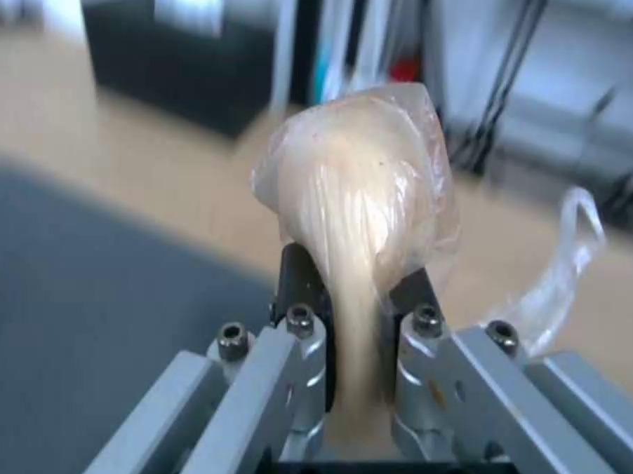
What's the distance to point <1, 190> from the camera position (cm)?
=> About 34.1 cm from the camera.
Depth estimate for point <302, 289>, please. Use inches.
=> Maybe 4.1 in.
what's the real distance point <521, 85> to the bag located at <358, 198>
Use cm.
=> They're about 273.1 cm apart.
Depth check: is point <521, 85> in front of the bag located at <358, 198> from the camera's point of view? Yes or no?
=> no
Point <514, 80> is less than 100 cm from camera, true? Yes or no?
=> no
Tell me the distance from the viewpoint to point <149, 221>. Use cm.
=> Approximately 35.1 cm.
